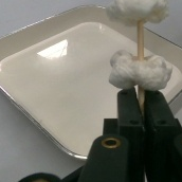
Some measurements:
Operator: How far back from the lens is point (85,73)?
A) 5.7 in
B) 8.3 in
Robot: B
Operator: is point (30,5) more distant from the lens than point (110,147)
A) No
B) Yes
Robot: B
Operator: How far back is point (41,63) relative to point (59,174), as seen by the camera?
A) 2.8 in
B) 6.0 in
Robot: A
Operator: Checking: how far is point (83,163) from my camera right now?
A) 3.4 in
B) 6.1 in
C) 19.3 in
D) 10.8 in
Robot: B
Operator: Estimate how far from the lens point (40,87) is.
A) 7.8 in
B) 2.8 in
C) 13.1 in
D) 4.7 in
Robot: A
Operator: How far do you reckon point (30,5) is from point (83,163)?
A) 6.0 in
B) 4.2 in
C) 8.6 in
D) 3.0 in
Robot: C
